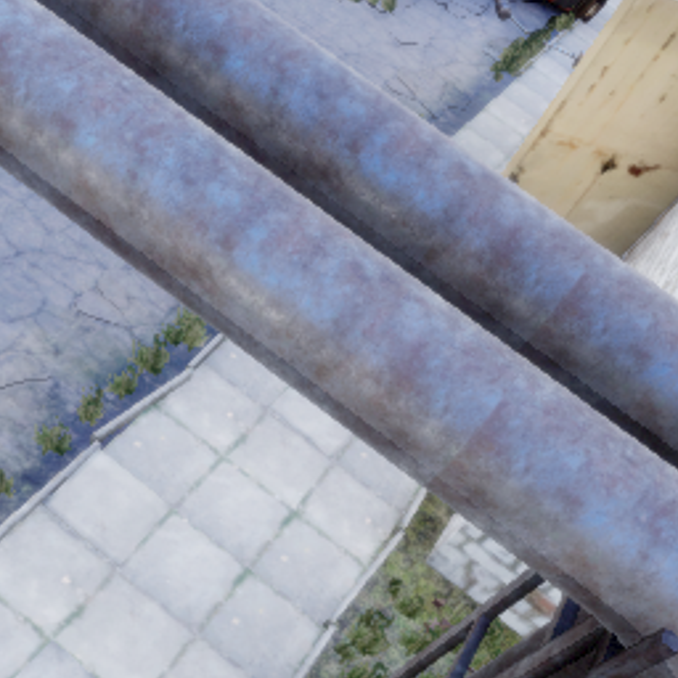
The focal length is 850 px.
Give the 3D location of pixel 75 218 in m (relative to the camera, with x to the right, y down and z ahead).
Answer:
(-1.03, -0.44, 3.32)

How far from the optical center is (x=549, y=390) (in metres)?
3.09

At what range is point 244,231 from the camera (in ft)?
10.1

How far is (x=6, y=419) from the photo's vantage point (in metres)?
8.38

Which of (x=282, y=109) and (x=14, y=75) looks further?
(x=282, y=109)

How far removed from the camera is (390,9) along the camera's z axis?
1920cm

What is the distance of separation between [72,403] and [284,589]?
3028mm

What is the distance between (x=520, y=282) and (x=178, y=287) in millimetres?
1464

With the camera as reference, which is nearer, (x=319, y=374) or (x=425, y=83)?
(x=319, y=374)

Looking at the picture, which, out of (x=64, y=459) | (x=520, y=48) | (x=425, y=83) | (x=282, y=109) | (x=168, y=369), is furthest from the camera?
(x=520, y=48)

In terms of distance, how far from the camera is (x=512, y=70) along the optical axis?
1964 centimetres

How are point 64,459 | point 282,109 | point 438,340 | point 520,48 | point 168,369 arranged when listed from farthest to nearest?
point 520,48
point 168,369
point 64,459
point 282,109
point 438,340

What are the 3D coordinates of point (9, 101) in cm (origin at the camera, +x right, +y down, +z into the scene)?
(-122, -84, 319)

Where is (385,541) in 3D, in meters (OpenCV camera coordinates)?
(0.50, 2.33, 9.50)

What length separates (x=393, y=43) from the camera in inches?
722

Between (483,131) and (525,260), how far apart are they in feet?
46.4

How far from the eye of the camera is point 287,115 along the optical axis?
155 inches

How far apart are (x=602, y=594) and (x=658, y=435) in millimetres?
1031

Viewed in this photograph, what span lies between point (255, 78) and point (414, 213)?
901 millimetres

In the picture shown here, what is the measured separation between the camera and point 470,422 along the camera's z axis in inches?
118

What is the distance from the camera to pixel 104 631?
7236mm

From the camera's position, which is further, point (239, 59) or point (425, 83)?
point (425, 83)

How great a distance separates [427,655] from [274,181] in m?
3.49
